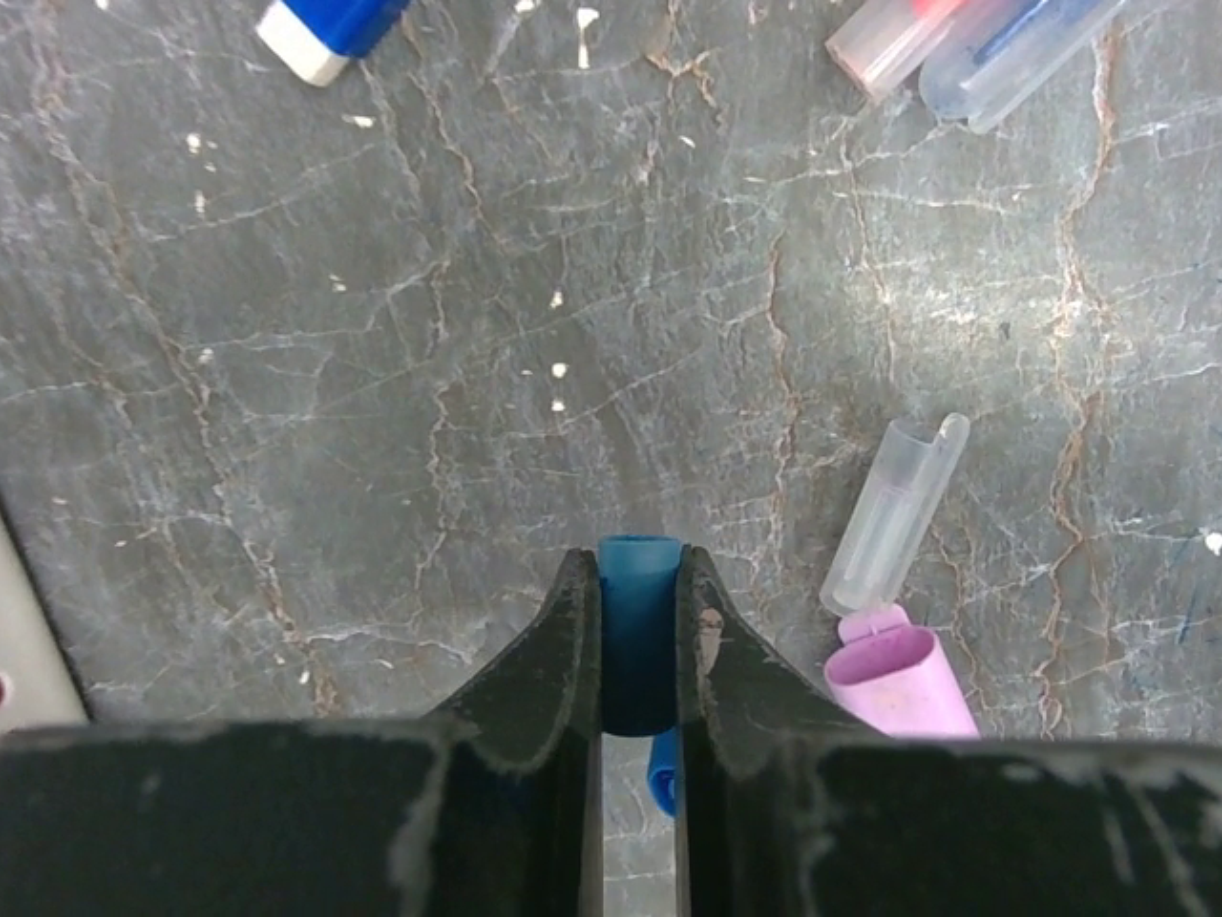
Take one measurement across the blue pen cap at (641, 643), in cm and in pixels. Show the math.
Physical size ≈ 3.2 cm
Opposite edges: (641, 535), (641, 736)
Size in pixels = 736 - 535 = 201 px
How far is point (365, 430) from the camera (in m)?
0.17
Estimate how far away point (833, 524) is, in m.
0.17
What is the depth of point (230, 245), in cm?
15.6
